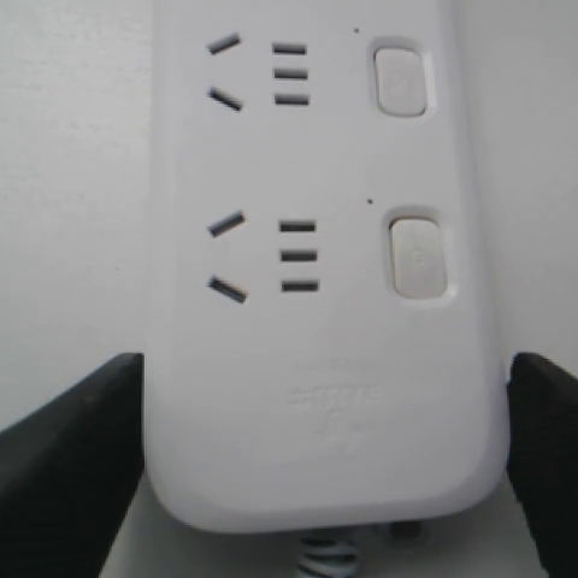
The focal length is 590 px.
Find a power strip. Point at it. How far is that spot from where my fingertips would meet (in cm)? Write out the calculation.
Where the fingertips would meet: pixel (333, 420), depth ~ 12.0 cm
Power strip: pixel (325, 376), depth ~ 11.4 cm
Forward = object depth - fingertip depth = 11.4 - 12.0 = -0.6 cm
Right of the fingertips ~ -0.2 cm
Down from the fingertips ~ -1.0 cm
Total distance = sqrt(forward**2 + right**2 + down**2) = sqrt((-0.6)**2 + (-0.2)**2 + (-1.0)**2) = 1.2 cm
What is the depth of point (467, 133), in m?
0.140
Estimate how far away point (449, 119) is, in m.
0.137
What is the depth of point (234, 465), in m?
0.106
